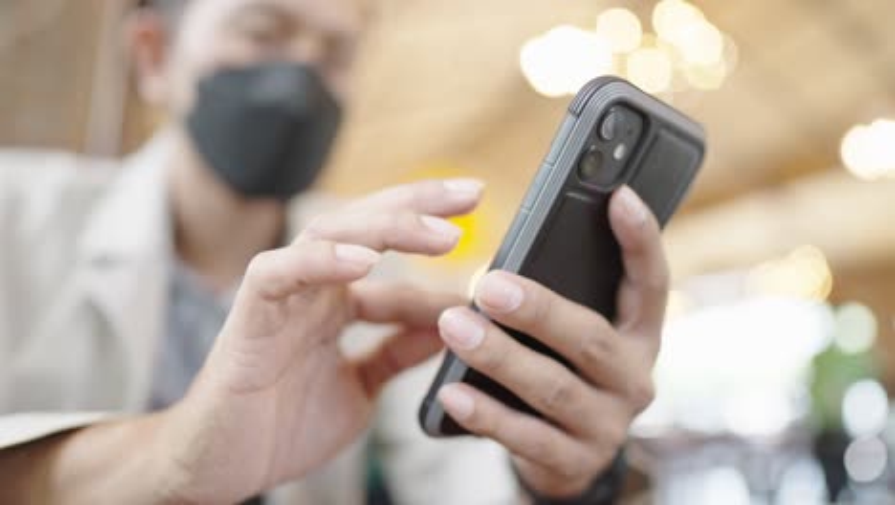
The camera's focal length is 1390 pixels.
From the camera, the spot at pixel <23, 385> is more distant than the spot at pixel <651, 121> by eleven centimetres.
Going straight from the spot at pixel <109, 383> to the black smartphone near <580, 211> covers twenty-six centimetres.
From the lens, the black smartphone near <580, 211> is about fifty-one centimetres away.
Measured from the camera, the spot at pixel <568, 328> is fifty centimetres away.
The spot at pixel <651, 121> lies at a distance from the spot at pixel <23, 385> of about thirty-one centimetres.
The z-distance from the camera to the spot at pixel <109, 383> is sixty-five centimetres.
